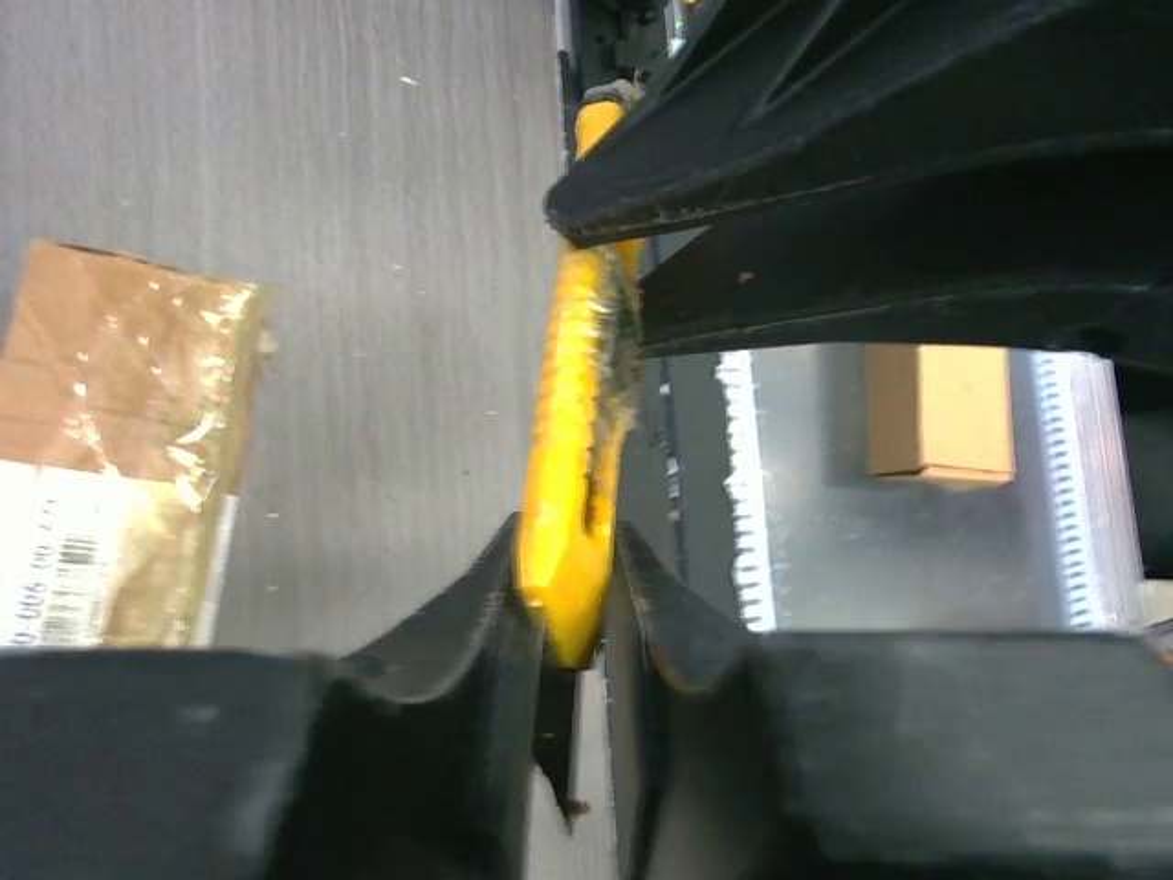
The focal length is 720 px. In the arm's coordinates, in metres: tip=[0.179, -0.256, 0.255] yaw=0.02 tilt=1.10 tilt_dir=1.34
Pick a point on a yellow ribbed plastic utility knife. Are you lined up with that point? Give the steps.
Yellow ribbed plastic utility knife: pixel (589, 398)
Going straight down, the gripper lands at: (367, 553)
Offset right in the image ≈ -0.015 m (measured in the arm's xy plane; from this camera angle, the point appears right of the landing spot)
Offset up in the image ≈ 0.019 m
Image right, in the arm's axes = (cos(yaw), sin(yaw)) = (cos(0.02), sin(0.02)) = (1.000, 0.020)
Image up, in the arm's axes = (-sin(yaw), cos(yaw)) = (-0.020, 1.000)
Move = offset right × image right + offset up × image up = -0.015 × (1.000, 0.020) + 0.019 × (-0.020, 1.000) = (-0.015, 0.019) m
New position = tip + move = (0.179, -0.256) + (-0.015, 0.019) = (0.164, -0.237) m
Length of the move = √((-0.015)² + 0.019²) = 0.024 m
Lined up (within 0.02 m)? 0.024 ≥ 0.02, so no
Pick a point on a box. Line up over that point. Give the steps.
Box: pixel (939, 398)
Going straight down, the gripper lands at: (367, 553)
Offset right in the image ≈ 0.374 m
Offset up in the image ≈ 0.108 m
Image right, in the arm's axes = (cos(yaw), sin(yaw)) = (cos(0.02), sin(0.02)) = (1.000, 0.020)
Image up, in the arm's axes = (-sin(yaw), cos(yaw)) = (-0.020, 1.000)
Move = offset right × image right + offset up × image up = 0.374 × (1.000, 0.020) + 0.108 × (-0.020, 1.000) = (0.372, 0.115) m
New position = tip + move = (0.179, -0.256) + (0.372, 0.115) = (0.551, -0.141) m
Length of the move = √(0.372² + 0.115²) = 0.389 m
Lined up already (within 0.02 m)? 0.389 ≥ 0.02, so no
